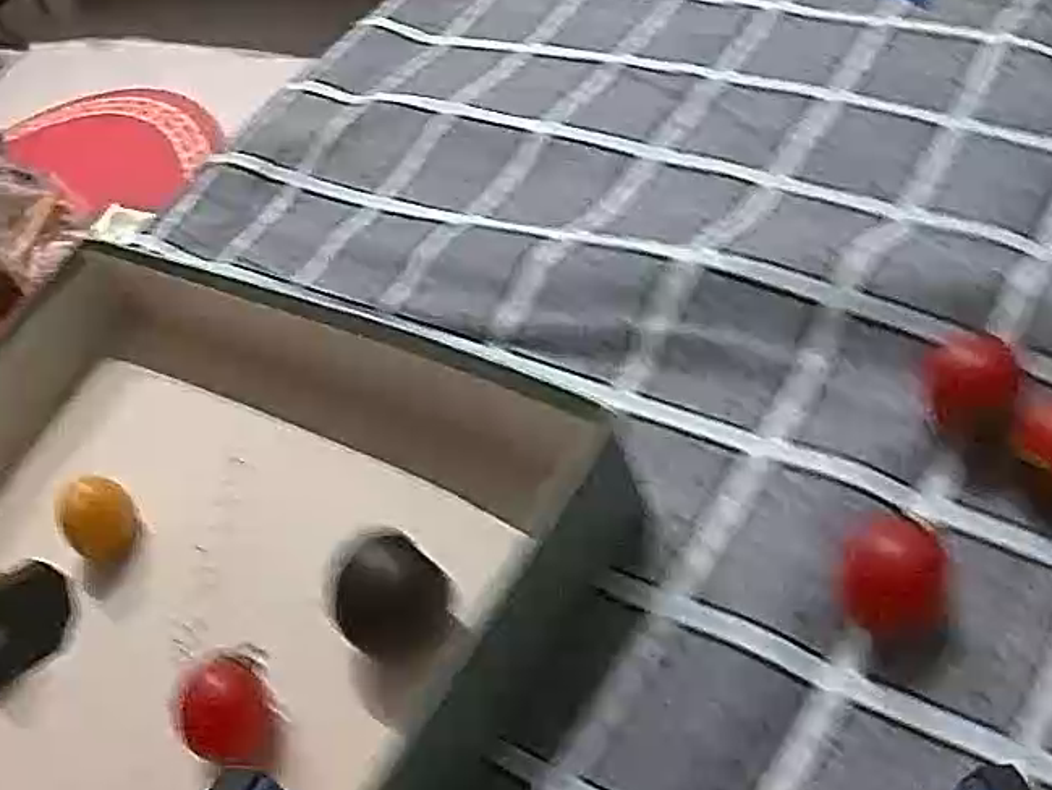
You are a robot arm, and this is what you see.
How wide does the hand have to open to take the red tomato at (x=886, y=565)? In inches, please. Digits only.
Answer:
0.8
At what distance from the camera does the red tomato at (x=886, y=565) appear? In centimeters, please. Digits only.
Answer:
18.1
